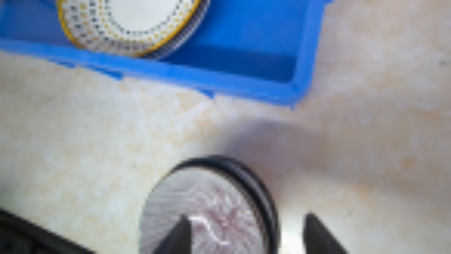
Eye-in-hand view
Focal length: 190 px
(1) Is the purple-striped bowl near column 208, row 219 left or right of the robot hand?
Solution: left
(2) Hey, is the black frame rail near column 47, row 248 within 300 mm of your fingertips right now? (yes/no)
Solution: no
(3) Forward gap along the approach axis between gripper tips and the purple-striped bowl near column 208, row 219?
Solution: about 56 mm
